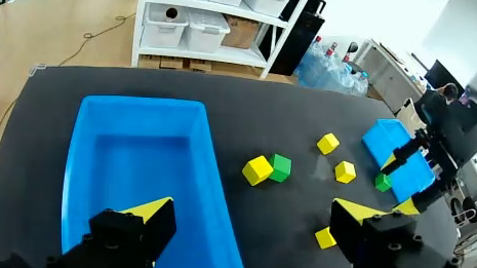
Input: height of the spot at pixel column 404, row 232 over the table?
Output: Its height is 8.9 in.
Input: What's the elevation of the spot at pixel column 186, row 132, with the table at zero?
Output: It's 0.6 in up.
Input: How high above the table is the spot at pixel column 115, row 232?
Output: Its height is 7.2 in.
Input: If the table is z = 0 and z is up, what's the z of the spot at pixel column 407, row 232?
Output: It's 9.0 in up.
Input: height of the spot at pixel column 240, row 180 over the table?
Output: It's 0.0 in up.
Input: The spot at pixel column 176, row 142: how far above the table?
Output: Its height is 0.0 in.
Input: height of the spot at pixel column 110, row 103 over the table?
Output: It's 2.5 in up.
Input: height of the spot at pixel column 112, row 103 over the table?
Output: It's 2.5 in up.
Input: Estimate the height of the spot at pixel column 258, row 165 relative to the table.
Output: It's 1.1 in up.
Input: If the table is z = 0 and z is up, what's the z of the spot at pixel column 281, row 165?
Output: It's 1.0 in up.
